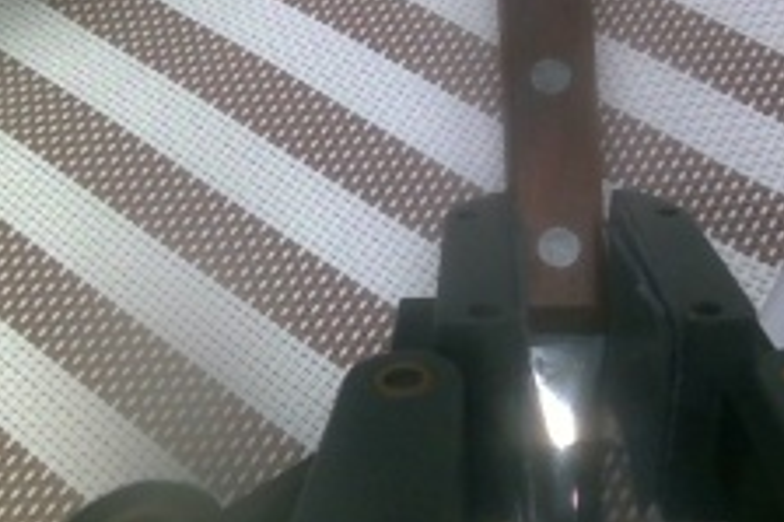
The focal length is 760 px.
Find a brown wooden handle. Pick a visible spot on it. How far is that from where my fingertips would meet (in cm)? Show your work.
Where the fingertips would meet: at (552, 260), depth ~ 11.2 cm
Brown wooden handle: at (551, 134), depth ~ 9.5 cm
Ahead = object depth - fingertip depth = 9.5 - 11.2 = -1.7 cm
Right of the fingertips ~ -0.1 cm
Down from the fingertips ~ -1.7 cm
Distance = sqrt(ahead**2 + right**2 + down**2) = sqrt((-1.7)**2 + (-0.1)**2 + (-1.7)**2) = 2.4 cm
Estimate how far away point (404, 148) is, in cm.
11.9
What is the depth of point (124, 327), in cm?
11.2
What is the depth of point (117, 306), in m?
0.113
